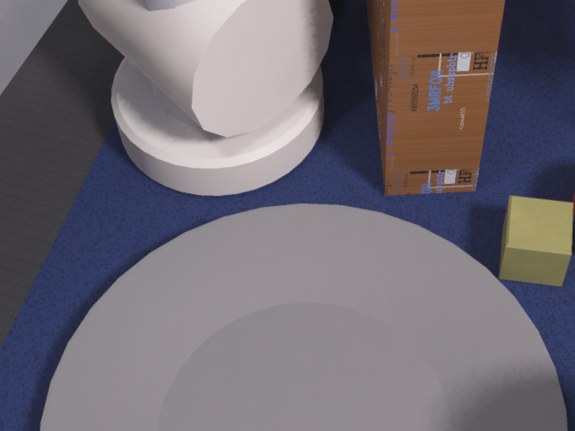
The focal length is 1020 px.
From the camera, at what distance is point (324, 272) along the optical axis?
585 mm

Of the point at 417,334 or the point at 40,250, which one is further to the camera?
the point at 40,250

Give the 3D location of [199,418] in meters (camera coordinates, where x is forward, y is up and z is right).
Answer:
(0.543, -0.107, -0.046)

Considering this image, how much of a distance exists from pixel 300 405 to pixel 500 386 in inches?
4.17

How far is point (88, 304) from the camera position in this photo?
0.593 meters

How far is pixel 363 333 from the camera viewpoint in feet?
1.858

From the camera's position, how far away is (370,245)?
0.586 metres

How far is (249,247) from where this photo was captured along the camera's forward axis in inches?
23.24

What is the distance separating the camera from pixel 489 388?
21.08 inches

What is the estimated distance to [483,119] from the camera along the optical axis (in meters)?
0.567

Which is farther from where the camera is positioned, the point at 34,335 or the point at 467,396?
the point at 34,335

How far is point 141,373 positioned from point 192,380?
1.10 inches

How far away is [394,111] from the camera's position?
560mm

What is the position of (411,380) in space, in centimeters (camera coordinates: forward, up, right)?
(54.8, -8.9, 6.7)

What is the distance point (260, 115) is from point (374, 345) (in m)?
0.149

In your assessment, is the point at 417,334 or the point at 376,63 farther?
the point at 376,63

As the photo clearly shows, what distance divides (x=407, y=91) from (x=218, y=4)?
110 millimetres
